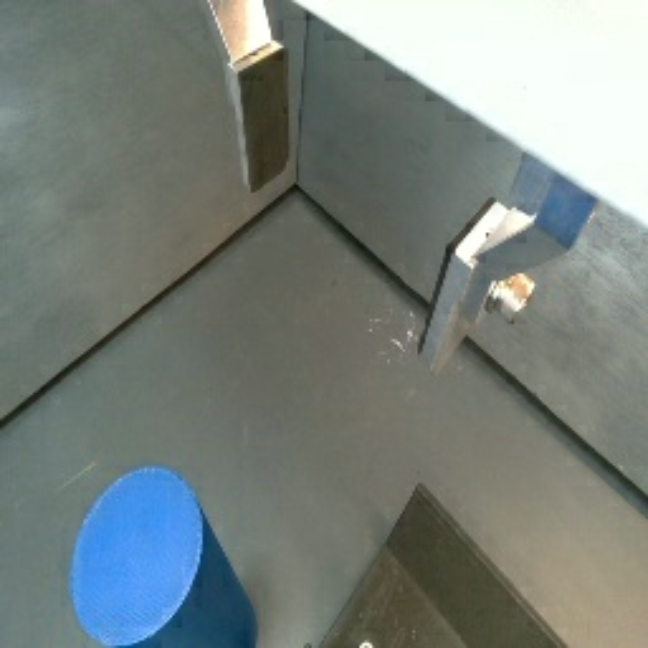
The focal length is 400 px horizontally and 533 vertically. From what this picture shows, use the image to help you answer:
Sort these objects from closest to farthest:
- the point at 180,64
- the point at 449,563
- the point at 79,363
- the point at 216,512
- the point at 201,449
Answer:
the point at 449,563 → the point at 216,512 → the point at 201,449 → the point at 79,363 → the point at 180,64

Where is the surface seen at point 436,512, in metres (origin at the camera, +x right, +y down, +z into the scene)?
(0.073, 0.085, 0.241)

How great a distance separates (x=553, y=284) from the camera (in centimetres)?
29.6

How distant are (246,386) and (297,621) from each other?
0.135 meters

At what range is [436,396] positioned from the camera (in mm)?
320

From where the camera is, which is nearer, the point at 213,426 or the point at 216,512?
the point at 216,512

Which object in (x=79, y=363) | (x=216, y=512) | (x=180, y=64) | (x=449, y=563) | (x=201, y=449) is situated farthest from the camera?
(x=180, y=64)

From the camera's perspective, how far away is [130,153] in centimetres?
33.9

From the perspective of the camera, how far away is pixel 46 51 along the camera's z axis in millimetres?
304

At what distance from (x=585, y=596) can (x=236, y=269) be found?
1.082ft

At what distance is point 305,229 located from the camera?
40.9 centimetres

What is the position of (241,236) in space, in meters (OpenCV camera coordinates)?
(-0.076, -0.069, 0.403)

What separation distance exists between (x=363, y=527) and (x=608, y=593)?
15.9cm

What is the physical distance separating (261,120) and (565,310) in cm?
26.5

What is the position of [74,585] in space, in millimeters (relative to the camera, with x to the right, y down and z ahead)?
(-75, 60, 121)

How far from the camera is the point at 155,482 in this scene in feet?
0.449

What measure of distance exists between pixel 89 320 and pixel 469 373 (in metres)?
0.319

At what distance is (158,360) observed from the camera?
0.334 metres

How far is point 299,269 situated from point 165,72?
0.585ft

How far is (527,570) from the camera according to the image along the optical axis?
259 millimetres

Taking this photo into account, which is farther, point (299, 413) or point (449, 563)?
point (299, 413)

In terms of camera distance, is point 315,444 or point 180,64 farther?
point 180,64

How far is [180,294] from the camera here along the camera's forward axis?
14.46 inches
